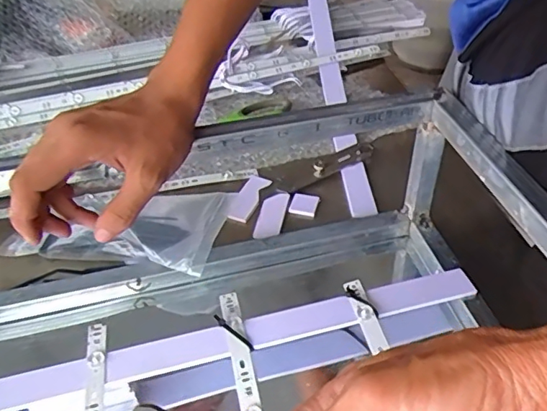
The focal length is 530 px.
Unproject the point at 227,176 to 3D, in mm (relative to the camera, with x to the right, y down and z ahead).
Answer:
(-52, -34, 612)

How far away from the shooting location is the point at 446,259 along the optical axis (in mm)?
476

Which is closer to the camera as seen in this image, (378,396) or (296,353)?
(378,396)

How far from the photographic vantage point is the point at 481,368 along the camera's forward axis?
177 millimetres

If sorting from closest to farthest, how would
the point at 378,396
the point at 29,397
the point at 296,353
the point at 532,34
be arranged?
the point at 378,396, the point at 532,34, the point at 29,397, the point at 296,353

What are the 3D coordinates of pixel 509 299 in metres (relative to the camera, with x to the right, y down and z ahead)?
(0.219, 0.087, 0.477)

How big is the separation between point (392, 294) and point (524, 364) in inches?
10.78

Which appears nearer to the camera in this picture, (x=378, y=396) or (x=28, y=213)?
(x=378, y=396)

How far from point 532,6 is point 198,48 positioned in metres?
0.233

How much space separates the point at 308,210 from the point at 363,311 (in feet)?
0.532

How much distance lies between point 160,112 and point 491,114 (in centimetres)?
23.4

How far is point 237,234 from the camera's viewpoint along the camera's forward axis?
540mm

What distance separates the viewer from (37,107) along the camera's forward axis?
2.235 ft

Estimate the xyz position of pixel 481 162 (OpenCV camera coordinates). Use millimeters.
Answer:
(150, -31, 370)

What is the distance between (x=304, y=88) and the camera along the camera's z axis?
0.728 meters

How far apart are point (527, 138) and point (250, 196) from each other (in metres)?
0.317

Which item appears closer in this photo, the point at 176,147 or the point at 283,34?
the point at 176,147

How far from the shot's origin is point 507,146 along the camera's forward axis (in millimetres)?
362

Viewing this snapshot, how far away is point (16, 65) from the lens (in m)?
0.747

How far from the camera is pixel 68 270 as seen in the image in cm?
51.4

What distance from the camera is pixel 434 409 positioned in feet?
0.567

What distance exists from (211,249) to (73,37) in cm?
49.5

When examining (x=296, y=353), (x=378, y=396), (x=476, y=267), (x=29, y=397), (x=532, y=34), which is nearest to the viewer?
(x=378, y=396)
